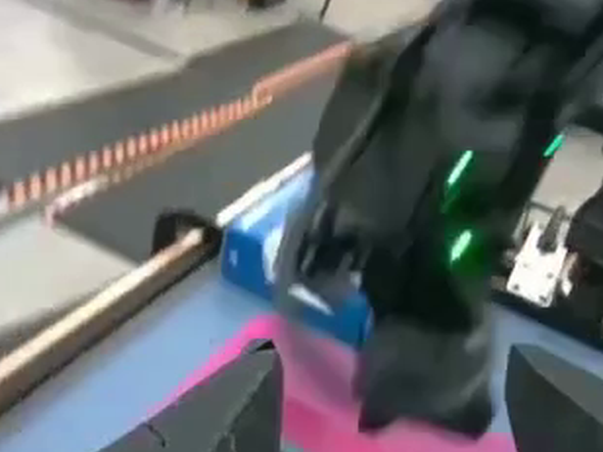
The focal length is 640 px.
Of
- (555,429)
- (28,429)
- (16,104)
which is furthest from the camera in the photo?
(16,104)

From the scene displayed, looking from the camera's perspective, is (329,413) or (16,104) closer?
(329,413)

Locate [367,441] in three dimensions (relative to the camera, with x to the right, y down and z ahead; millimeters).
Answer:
(54, 176, 508)

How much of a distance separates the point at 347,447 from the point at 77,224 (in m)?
1.722

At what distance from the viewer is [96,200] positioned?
2174 mm

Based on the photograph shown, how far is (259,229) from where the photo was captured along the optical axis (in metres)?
0.636

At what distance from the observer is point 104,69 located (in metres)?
3.046

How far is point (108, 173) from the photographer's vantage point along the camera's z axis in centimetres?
232.6

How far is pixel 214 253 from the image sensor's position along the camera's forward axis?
670mm

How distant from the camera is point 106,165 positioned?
7.757ft

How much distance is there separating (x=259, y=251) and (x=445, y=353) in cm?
35.2

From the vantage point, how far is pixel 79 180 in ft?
7.368

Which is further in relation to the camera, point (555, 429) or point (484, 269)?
point (484, 269)

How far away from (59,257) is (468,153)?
6.029 feet

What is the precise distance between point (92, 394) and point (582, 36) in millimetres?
424

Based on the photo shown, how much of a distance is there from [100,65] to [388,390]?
3066 millimetres

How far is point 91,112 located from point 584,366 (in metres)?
2.430

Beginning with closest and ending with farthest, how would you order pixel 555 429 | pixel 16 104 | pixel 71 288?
pixel 555 429, pixel 71 288, pixel 16 104

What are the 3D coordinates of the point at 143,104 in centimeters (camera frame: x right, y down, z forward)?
(-67.8, -52.2, 282.4)

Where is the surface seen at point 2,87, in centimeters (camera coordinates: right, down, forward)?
(-122.9, -57.0, 271.8)

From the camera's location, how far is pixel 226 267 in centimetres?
64.2

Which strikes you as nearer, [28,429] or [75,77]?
[28,429]

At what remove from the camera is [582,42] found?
25.9cm
